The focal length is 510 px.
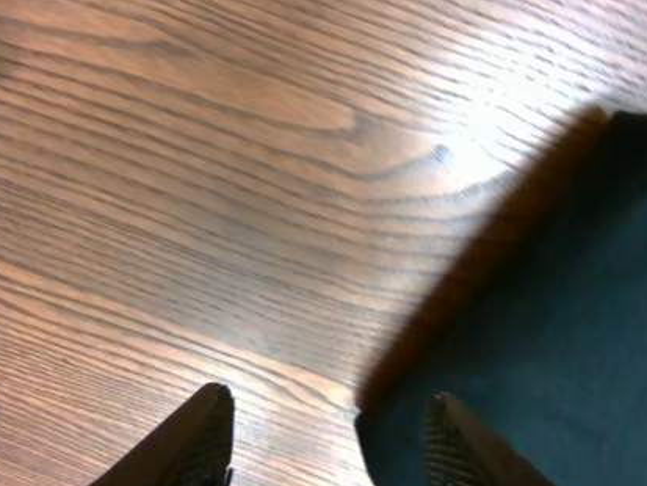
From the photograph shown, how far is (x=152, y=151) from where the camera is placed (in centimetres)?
21.9

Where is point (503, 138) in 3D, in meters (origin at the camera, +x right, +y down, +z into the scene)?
(0.074, -0.043, 0.206)

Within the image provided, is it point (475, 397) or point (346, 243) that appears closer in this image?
point (475, 397)

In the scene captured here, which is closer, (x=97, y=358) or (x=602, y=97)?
(x=602, y=97)

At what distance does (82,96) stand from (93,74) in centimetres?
1.1

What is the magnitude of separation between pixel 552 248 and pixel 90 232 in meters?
0.199

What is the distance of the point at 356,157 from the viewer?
21.3cm

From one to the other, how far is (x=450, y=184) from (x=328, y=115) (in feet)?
0.193

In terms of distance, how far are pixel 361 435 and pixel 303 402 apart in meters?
0.038

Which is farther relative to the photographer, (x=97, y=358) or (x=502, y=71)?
(x=97, y=358)

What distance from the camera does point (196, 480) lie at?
7.6cm

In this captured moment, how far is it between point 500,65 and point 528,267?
0.080 meters

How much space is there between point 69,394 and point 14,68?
0.158 metres

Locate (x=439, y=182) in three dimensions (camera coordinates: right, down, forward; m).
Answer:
(0.049, -0.025, 0.213)

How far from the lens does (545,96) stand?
0.200 metres

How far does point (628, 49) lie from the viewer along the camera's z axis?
0.629ft

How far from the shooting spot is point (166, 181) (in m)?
0.223

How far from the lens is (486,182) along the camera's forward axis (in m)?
0.212

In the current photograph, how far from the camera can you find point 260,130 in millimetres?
213

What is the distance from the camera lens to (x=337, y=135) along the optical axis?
211mm

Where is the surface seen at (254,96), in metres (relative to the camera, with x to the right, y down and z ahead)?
(-0.028, -0.060, 0.209)
